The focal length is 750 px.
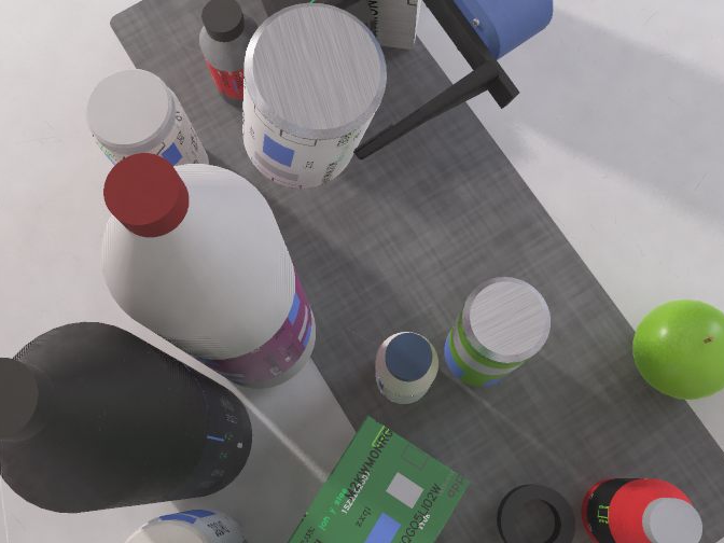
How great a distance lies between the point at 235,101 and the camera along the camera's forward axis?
0.634m

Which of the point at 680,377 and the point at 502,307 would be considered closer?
the point at 502,307

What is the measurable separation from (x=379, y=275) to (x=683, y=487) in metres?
0.273

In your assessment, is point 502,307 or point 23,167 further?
point 23,167

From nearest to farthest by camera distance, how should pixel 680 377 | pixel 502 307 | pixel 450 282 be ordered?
pixel 502 307, pixel 680 377, pixel 450 282

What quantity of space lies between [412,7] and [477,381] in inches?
11.60

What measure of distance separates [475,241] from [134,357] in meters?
0.336

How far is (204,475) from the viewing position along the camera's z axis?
45.2 centimetres

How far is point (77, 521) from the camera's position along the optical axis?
55.8 cm

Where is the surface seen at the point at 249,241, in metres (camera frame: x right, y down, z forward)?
(-0.052, -0.014, 0.346)

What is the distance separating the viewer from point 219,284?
33.9cm

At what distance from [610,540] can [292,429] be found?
0.234m

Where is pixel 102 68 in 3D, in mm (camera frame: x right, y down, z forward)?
(-228, -178, 656)

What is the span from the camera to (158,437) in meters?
0.339

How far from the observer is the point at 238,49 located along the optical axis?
1.864 feet

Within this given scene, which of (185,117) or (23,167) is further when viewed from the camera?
(23,167)

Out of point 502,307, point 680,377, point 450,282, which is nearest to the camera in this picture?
point 502,307

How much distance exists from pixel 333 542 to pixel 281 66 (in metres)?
0.236

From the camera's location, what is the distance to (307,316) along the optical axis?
1.704 feet

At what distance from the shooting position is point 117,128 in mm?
512

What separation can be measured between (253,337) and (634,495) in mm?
260

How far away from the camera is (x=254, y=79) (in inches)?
14.90

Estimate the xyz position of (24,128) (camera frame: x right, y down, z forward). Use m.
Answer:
(-0.291, -0.123, 0.643)
